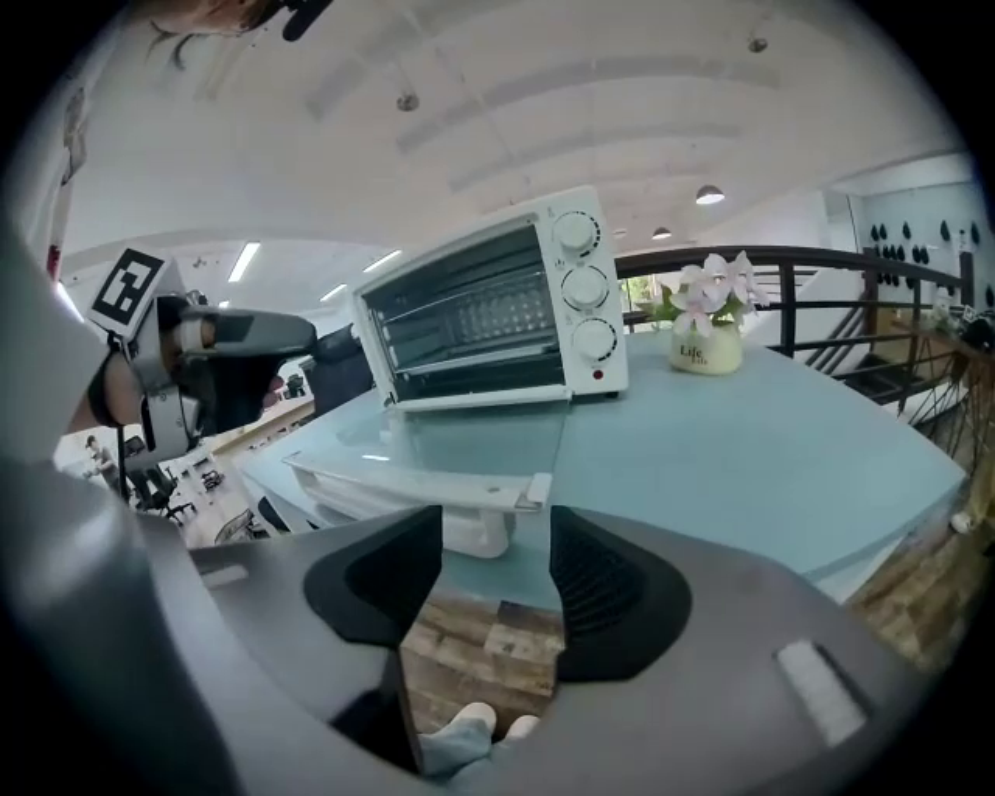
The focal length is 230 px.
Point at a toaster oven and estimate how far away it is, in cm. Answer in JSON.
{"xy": [509, 311], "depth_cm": 53.8}
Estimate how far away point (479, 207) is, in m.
3.763
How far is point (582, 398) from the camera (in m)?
0.343
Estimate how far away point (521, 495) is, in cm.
11.6
